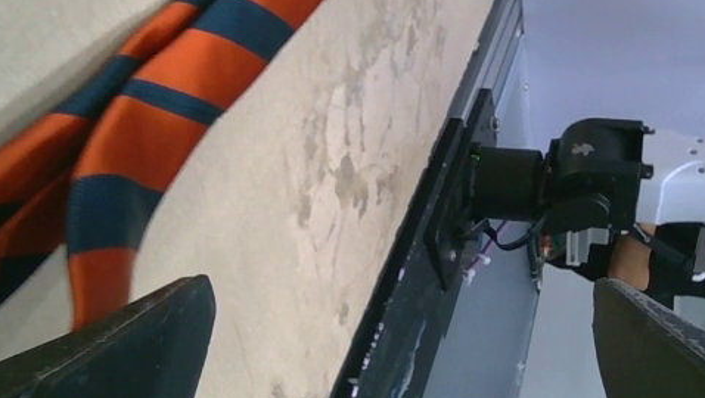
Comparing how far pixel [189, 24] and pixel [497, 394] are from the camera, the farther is pixel [497, 394].
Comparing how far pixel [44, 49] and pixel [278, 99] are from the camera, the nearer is pixel [44, 49].
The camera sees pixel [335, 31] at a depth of 13 in.
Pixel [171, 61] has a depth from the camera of 8 in.
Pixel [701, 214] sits 18 in from the camera.
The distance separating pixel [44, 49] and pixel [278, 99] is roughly 5 in.
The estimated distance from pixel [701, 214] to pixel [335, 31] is 13 in.
